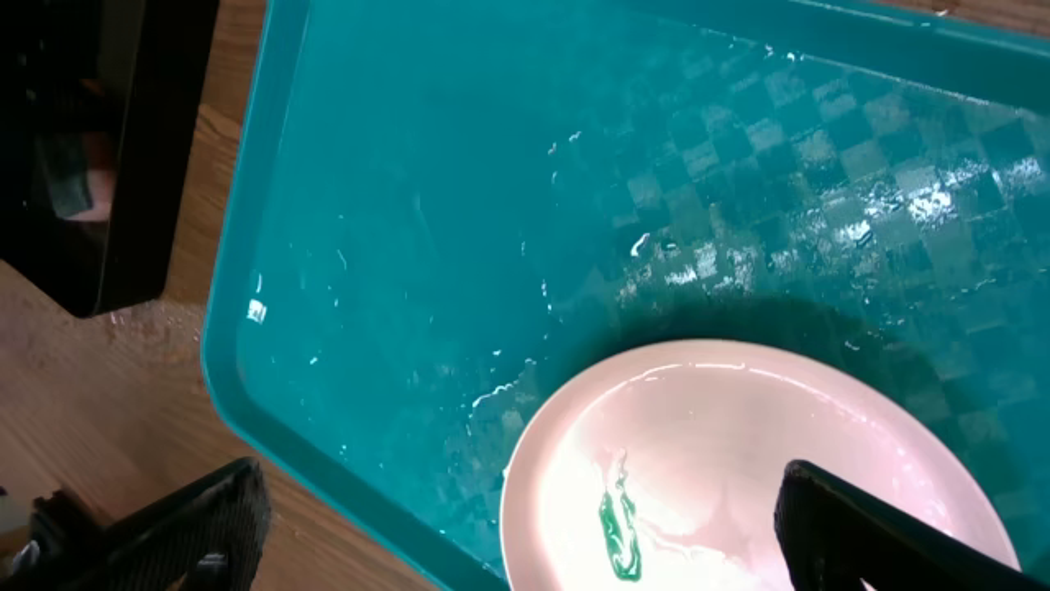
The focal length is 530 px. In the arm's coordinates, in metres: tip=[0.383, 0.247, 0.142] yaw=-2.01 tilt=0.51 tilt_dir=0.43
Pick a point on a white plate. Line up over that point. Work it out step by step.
White plate: at (698, 411)
Spot straight below the gripper: (653, 346)
Gap right in the picture ≈ 0.018 m
Gap up in the picture ≈ -0.028 m
Picture right, in the arm's axes = (cos(yaw), sin(yaw)) = (cos(-2.01), sin(-2.01)) = (-0.425, -0.905)
Picture up, in the arm's axes = (-sin(yaw), cos(yaw)) = (0.905, -0.425)
Move = gap right × picture right + gap up × picture up = 0.018 × (-0.425, -0.905) + (-0.028) × (0.905, -0.425) = (-0.033, -0.004) m
Target = tip + move = (0.383, 0.247) + (-0.033, -0.004) = (0.350, 0.243) m
Length of the move = √((-0.033)² + (-0.004)²) = 0.033 m
Lined up before moving (within 0.02 m)? 0.033 ≥ 0.02, so no
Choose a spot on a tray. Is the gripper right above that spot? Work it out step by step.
Tray: at (555, 183)
Spot straight below the gripper: (653, 346)
Gap right in the picture ≈ -0.049 m
Gap up in the picture ≈ 0.069 m
Picture right, in the arm's axes = (cos(yaw), sin(yaw)) = (cos(-2.01), sin(-2.01)) = (-0.425, -0.905)
Picture up, in the arm's axes = (-sin(yaw), cos(yaw)) = (0.905, -0.425)
Move = gap right × picture right + gap up × picture up = -0.049 × (-0.425, -0.905) + 0.069 × (0.905, -0.425) = (0.083, 0.015) m
Target = tip + move = (0.383, 0.247) + (0.083, 0.015) = (0.466, 0.262) m
Length of the move = √(0.083² + 0.015²) = 0.084 m
Lined up (within 0.02 m)? 0.084 ≥ 0.02, so no
